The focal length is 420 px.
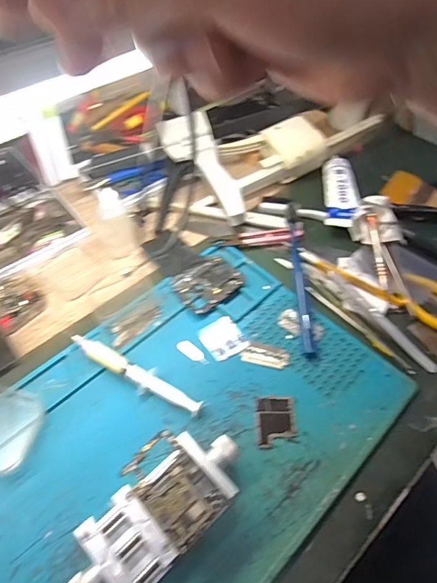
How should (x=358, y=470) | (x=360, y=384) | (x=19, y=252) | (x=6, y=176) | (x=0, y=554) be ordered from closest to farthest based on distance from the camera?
(x=0, y=554) → (x=358, y=470) → (x=360, y=384) → (x=19, y=252) → (x=6, y=176)

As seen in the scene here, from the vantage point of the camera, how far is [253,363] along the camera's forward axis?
0.389 m

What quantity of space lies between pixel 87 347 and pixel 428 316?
326 mm

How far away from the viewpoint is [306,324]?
40.7cm

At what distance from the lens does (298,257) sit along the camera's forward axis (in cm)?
46.9

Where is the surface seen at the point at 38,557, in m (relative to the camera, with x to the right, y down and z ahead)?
(-0.125, 0.185, 0.293)

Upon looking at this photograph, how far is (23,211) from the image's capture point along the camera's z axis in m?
0.502

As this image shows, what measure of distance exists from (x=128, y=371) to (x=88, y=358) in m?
0.044

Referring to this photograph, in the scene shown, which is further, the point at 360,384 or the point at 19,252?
the point at 19,252

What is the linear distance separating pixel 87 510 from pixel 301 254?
319 millimetres

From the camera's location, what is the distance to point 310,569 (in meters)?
0.298

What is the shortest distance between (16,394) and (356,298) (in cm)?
32.6

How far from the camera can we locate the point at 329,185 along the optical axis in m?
0.520

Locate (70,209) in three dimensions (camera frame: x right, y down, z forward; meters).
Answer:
(-0.176, -0.098, 0.496)

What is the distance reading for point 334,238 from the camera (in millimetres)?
492

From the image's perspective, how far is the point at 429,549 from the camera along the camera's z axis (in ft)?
1.739

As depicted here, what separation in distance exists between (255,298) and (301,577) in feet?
0.775

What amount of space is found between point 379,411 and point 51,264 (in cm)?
35.3

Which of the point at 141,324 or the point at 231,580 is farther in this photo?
the point at 141,324

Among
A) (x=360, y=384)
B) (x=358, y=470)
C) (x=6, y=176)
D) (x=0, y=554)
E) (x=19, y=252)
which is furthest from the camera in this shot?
(x=6, y=176)

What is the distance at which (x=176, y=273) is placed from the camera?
0.446 m

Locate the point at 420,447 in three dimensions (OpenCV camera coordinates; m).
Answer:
(0.166, 0.128, 0.353)

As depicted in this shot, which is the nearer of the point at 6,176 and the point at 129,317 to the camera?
the point at 129,317
